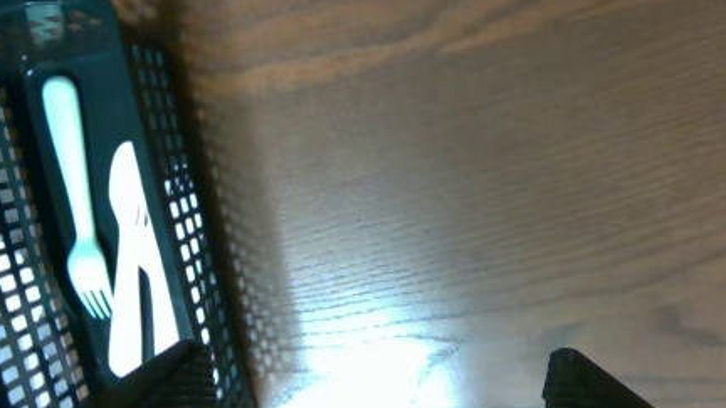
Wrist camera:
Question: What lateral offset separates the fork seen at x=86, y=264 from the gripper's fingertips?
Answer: Left: 18.6 centimetres

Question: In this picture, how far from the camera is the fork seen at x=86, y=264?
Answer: 34.6 centimetres

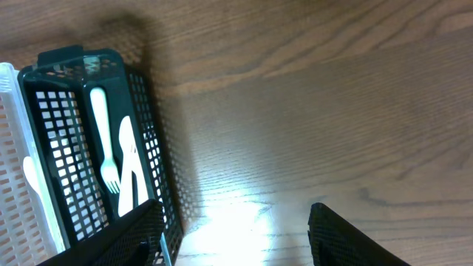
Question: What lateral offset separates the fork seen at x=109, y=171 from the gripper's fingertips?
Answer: Left: 18.4 centimetres

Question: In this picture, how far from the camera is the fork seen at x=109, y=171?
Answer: 34.8 centimetres

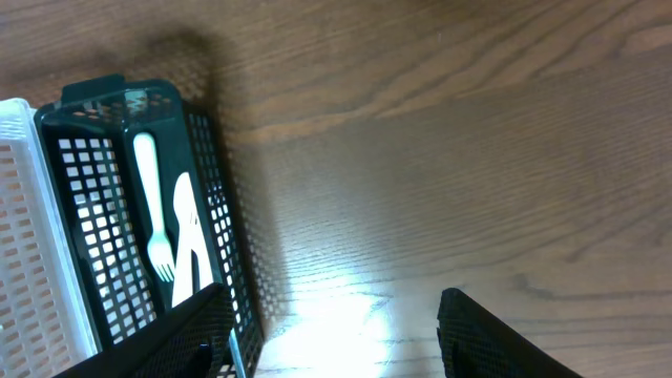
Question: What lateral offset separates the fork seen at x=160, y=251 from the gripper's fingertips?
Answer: Left: 18.0 centimetres

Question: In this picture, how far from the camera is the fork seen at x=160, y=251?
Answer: 35.1 centimetres

